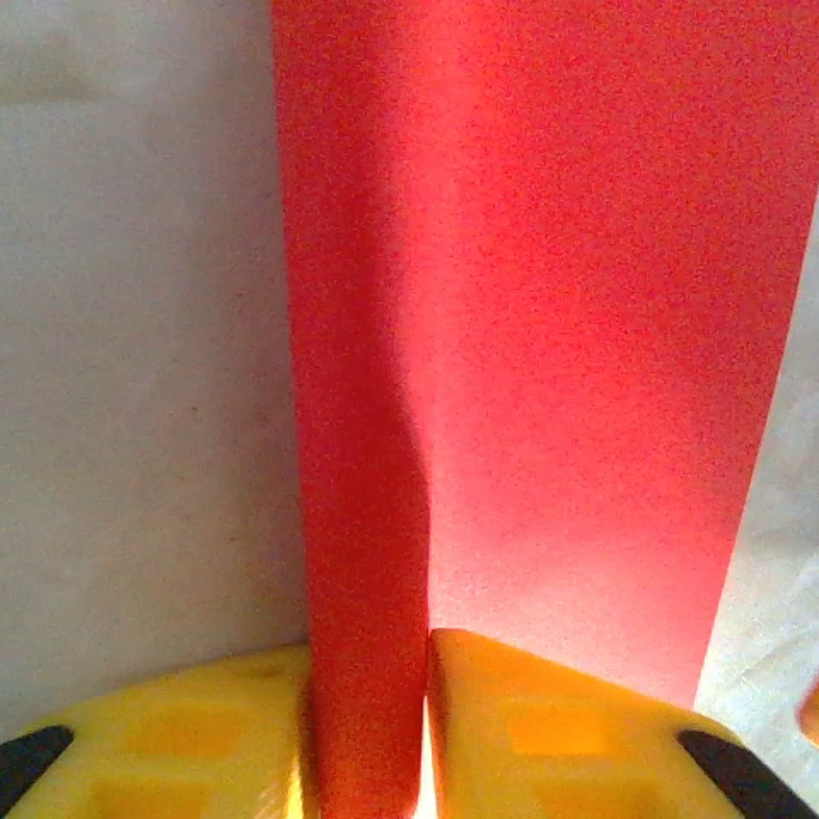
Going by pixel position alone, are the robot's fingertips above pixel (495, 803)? Yes
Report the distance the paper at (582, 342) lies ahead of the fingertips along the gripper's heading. 0.014 m
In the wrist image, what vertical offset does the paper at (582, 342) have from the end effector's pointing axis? Up by 0.042 m
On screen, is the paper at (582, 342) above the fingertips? Yes
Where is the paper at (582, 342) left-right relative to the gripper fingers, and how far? Right by 0.027 m
